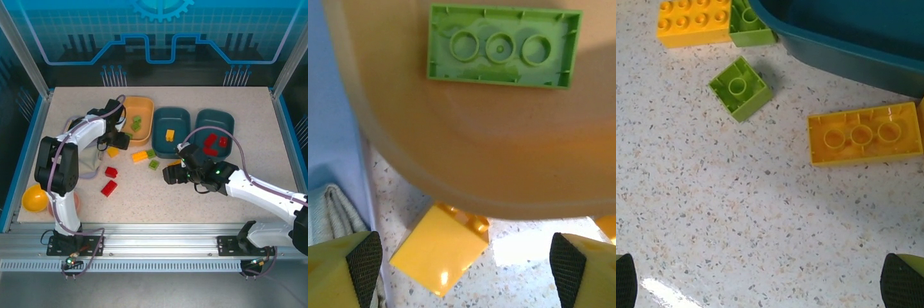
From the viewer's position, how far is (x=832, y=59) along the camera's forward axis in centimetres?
19.2

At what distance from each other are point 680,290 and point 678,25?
0.196 metres

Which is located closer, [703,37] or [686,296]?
[686,296]

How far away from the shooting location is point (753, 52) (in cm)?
24.9

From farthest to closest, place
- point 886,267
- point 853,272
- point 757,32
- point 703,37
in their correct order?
point 703,37 → point 757,32 → point 853,272 → point 886,267

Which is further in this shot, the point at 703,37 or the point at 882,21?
the point at 703,37

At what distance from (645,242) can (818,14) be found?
0.697ft

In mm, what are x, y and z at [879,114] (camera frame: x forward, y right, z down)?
(201, 67, -24)

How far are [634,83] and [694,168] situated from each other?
9.6 cm

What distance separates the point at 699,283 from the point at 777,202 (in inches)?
3.09

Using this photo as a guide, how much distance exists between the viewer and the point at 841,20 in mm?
234

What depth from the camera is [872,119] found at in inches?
7.97

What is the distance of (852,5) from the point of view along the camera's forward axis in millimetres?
234

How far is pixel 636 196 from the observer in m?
0.247

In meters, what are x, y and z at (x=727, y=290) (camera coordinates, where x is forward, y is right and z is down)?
(0.218, -0.029, 0.092)

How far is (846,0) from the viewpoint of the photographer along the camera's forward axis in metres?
0.236

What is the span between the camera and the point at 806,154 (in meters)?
0.224

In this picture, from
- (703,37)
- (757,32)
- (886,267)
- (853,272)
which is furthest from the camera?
(703,37)

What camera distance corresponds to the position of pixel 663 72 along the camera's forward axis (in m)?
0.264

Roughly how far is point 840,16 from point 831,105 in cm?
6.6

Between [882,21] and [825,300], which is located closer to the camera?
[825,300]

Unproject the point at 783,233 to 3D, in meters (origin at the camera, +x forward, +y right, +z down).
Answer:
(0.217, 0.009, 0.053)
